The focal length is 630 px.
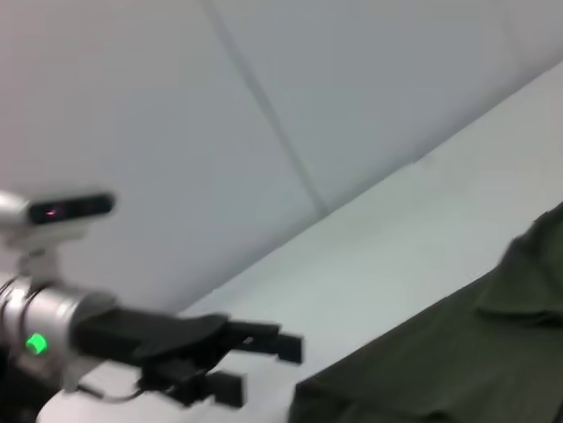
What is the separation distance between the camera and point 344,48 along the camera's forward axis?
2.800 feet

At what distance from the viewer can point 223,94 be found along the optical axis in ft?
2.665

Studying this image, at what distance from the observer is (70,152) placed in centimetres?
76.7

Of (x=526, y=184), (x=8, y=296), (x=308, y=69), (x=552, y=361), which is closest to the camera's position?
(x=552, y=361)

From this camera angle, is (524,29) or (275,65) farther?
(524,29)

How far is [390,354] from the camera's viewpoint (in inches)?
18.95

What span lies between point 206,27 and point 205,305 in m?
0.347

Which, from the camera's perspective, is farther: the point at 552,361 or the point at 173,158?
the point at 173,158

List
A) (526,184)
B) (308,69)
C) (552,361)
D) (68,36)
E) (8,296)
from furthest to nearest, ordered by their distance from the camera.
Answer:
(308,69)
(68,36)
(526,184)
(8,296)
(552,361)

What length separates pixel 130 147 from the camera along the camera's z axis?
2.583 feet

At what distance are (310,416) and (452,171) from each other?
41.4 centimetres

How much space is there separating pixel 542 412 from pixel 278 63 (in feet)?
1.886

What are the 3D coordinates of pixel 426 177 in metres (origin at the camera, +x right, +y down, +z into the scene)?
(0.185, -0.043, 0.807)

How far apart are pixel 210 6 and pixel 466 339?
1.723 ft

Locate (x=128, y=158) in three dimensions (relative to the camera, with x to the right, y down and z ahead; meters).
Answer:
(-0.190, -0.066, 0.789)

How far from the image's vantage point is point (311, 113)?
0.856 m

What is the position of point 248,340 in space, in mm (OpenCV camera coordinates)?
(-24, 94, 460)

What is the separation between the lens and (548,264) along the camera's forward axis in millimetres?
494

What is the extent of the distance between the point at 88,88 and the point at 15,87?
0.261ft

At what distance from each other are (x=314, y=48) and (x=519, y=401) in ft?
1.873

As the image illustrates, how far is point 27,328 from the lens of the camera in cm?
44.7

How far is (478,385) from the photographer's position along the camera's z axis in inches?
16.26
